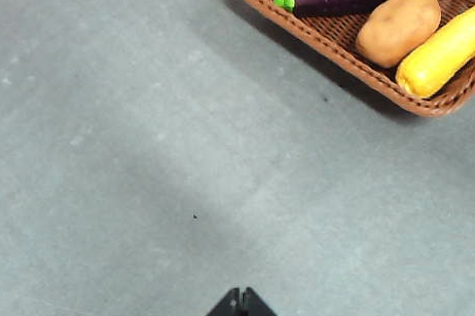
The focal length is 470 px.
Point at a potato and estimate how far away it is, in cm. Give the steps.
Position in the image: (401, 24)
Opposite edges: (381, 5), (416, 47)
Apparent size = √((416 − 381)² + (47 − 5)²) = 55 px
Real size ≈ 5.9 cm
Depth = focal length × real size ÷ apparent size = 470 × 5.9 ÷ 55 = 50.4 cm
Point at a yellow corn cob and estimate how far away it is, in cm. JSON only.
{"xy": [431, 65], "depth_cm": 44.7}
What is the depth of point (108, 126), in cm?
53.5
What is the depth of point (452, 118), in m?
0.490
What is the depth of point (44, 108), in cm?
55.6
